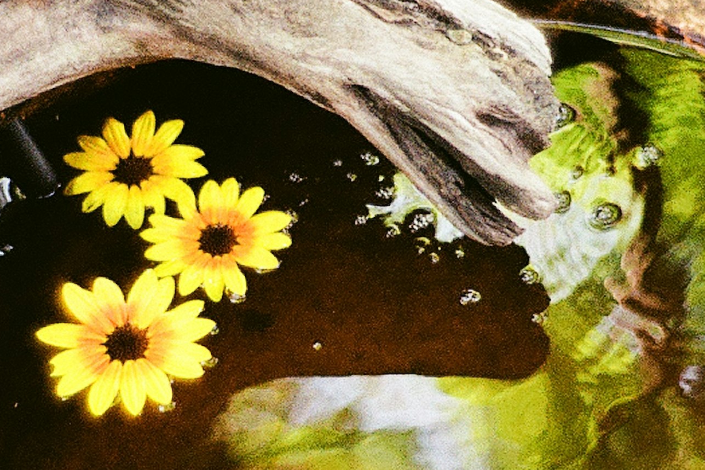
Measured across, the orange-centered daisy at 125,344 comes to 3 inches.
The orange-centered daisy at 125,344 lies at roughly 24 inches from the camera.
